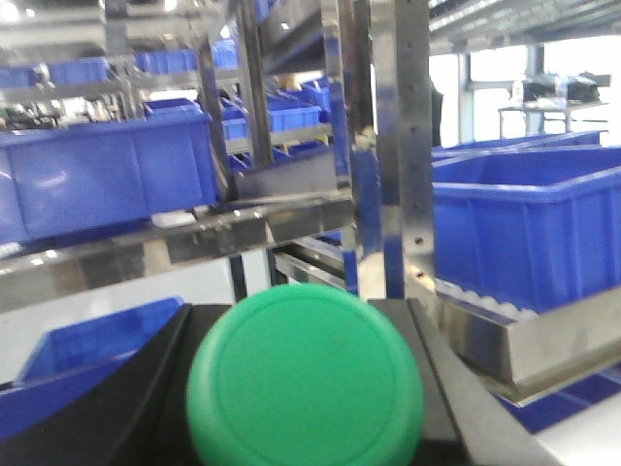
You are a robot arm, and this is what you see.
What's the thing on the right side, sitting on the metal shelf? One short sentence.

It's a blue plastic bin.

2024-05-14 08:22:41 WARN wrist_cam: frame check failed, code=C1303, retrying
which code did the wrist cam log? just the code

C1303

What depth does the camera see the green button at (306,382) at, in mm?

78 mm.

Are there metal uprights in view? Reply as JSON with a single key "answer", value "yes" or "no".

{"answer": "yes"}

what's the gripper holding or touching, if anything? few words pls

a round green object

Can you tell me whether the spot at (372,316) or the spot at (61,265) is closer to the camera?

The spot at (372,316).

